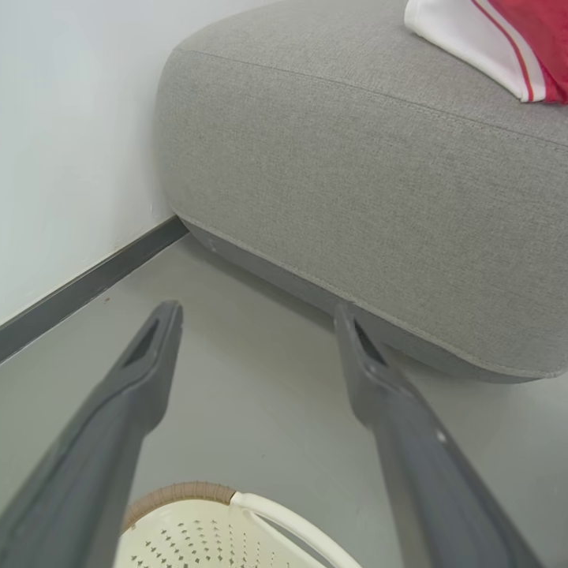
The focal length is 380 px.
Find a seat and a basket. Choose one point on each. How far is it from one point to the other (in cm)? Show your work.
Seat: at (420, 198), depth ≈ 33.3 cm
Basket: at (190, 525), depth ≈ 29.9 cm
Difference in the image plane ≈ 33.2 cm
Depth difference = 33.3 - 29.9 = 3.4 cm
Distance = √(difference in the image plane² + depth difference²) = √(33.2² + 3.4²) = 33.4 cm
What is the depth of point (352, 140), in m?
0.348
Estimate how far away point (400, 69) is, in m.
0.334
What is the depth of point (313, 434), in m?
0.461
